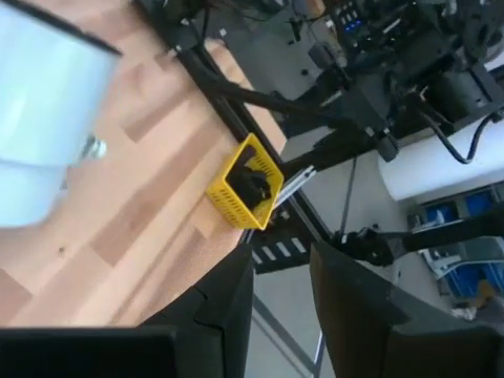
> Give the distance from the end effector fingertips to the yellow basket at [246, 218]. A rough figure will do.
0.45 m
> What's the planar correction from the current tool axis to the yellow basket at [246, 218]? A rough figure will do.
left: 0.02 m and down: 0.18 m
